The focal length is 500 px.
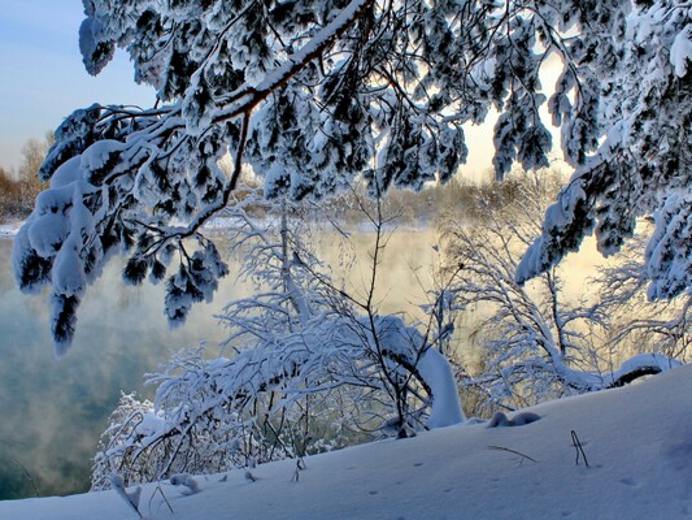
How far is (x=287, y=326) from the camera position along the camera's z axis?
333 inches

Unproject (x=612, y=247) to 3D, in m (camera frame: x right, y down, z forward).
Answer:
(1.91, -0.09, 3.63)

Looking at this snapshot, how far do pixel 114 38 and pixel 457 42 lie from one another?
2459 mm

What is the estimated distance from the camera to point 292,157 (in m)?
4.08

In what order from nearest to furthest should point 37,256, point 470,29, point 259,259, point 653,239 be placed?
1. point 37,256
2. point 470,29
3. point 653,239
4. point 259,259

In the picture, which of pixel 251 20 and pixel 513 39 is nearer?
pixel 251 20

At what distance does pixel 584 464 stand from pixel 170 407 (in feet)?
19.3

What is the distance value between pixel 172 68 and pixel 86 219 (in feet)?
3.12

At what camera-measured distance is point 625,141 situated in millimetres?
2956

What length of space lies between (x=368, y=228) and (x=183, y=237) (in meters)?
14.8

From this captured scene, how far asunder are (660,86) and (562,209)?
925mm

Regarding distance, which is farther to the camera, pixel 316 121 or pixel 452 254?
pixel 452 254

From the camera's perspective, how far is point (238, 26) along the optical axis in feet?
7.39

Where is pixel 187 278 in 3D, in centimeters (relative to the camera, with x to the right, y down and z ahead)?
(-107, 13, 332)

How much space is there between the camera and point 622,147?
3089mm

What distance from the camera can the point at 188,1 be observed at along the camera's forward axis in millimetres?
2566

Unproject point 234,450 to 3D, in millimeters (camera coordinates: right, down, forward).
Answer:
(-1380, 2346, 6081)

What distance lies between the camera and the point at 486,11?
3753 mm

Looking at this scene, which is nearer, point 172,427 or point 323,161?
point 323,161

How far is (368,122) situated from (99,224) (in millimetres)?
2412

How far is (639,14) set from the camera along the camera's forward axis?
3.18 metres

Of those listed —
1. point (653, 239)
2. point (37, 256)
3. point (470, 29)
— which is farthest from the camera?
point (653, 239)

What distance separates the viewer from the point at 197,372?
231 inches
